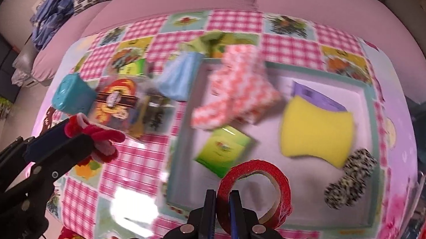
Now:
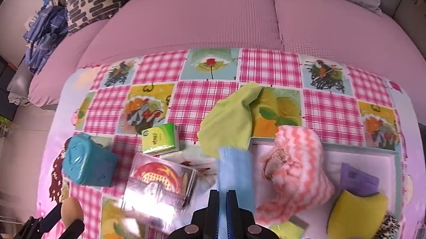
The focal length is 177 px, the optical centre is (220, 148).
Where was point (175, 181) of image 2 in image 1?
[131, 88]
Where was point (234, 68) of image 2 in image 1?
[203, 22]
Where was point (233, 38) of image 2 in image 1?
[210, 5]
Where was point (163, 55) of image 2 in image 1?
[150, 19]
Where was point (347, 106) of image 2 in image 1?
[308, 47]
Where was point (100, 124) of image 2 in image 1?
[91, 72]
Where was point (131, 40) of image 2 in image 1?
[127, 13]
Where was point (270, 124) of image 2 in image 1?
hidden
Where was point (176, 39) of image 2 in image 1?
[163, 9]
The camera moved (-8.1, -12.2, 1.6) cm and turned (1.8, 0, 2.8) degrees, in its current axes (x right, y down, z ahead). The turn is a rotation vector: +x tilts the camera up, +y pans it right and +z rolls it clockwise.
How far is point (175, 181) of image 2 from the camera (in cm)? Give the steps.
Match in image 1: (131, 88)
Lens distortion: too large to triangulate
Estimated depth ≈ 22.1 cm
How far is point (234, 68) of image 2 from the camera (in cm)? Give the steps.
Match in image 1: (203, 22)
Lens distortion: too large to triangulate
Estimated depth ≈ 32.5 cm
